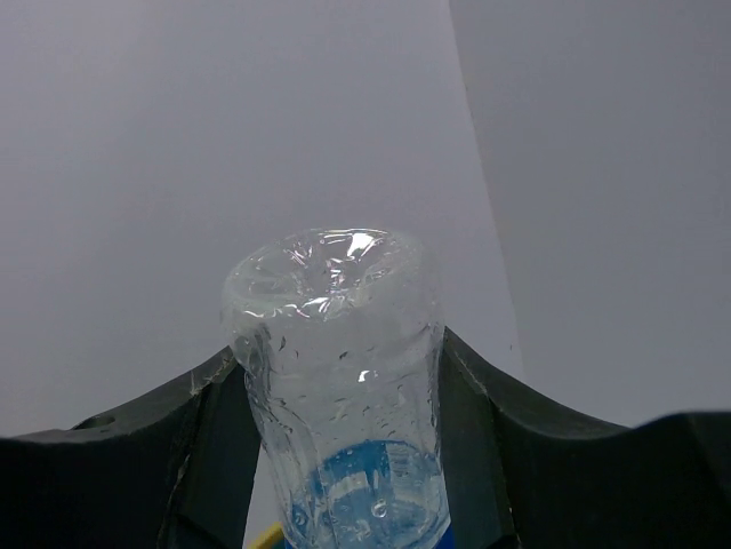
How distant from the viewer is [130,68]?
17.27 inches

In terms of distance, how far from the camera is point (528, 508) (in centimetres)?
6.0

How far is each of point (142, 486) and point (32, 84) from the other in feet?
1.62

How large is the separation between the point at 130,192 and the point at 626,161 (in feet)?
1.62

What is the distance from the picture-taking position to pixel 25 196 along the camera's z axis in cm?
43.4

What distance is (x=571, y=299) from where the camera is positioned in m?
0.56

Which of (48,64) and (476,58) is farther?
(476,58)

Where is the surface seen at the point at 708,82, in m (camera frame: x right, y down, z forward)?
(0.257, -0.147, 0.336)

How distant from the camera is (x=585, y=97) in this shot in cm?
44.1

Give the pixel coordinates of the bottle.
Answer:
(338, 343)

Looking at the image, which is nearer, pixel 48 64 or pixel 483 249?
pixel 48 64

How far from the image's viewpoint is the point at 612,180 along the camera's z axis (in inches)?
17.40

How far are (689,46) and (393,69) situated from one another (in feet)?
0.98

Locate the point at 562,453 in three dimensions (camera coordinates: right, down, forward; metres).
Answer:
(0.020, 0.018, 0.047)

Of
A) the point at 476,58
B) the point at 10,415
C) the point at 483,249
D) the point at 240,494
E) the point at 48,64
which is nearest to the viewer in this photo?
the point at 240,494

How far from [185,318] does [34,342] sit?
150 millimetres

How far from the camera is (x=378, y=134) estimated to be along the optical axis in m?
0.55

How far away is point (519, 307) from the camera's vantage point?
671 mm
